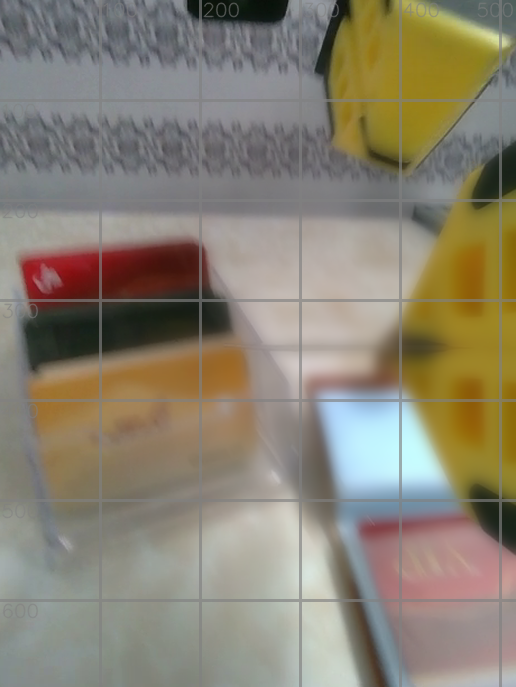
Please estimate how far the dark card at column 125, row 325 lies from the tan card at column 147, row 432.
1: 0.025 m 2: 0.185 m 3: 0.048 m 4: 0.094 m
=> 3: 0.048 m
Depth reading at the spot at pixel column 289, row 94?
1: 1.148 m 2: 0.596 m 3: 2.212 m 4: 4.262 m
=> 2: 0.596 m
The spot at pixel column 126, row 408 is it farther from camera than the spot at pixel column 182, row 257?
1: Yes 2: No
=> 2: No
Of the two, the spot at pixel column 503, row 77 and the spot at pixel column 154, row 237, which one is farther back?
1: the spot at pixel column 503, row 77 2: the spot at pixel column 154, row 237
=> 1: the spot at pixel column 503, row 77
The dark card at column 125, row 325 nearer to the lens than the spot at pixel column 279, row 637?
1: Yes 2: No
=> 2: No
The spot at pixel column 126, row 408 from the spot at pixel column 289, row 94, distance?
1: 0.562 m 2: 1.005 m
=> 1: 0.562 m
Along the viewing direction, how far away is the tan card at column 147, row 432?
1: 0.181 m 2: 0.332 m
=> 1: 0.181 m
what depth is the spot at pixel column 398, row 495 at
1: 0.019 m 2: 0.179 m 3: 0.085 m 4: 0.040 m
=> 2: 0.179 m
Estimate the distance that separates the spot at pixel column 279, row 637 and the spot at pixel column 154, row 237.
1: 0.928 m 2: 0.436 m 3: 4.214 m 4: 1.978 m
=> 2: 0.436 m
